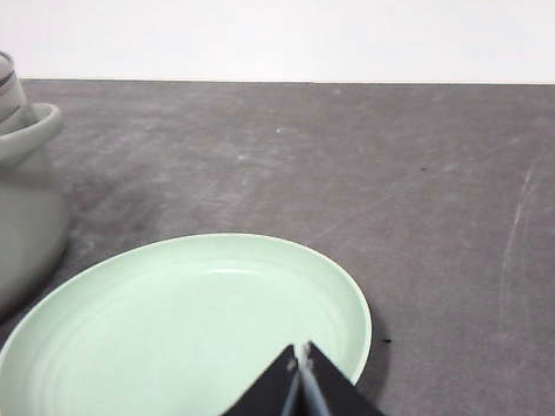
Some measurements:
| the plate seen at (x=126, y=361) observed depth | 0.303 m |
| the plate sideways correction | left by 0.100 m |
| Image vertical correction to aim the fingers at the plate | down |
